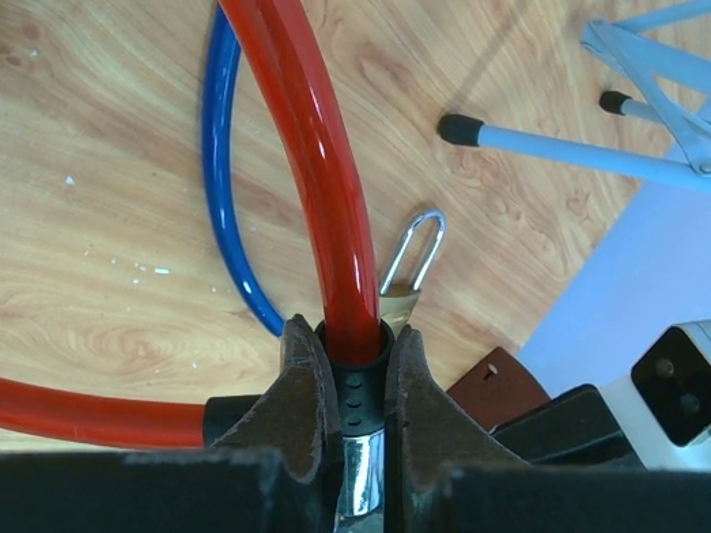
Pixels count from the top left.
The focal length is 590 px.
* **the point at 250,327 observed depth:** 0.366 meters
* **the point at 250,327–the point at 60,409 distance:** 0.219 meters
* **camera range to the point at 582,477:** 0.033 meters
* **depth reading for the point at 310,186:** 0.107 meters
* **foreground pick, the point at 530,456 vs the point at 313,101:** The point at 313,101
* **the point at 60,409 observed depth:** 0.147 meters
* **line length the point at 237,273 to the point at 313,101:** 0.229 meters
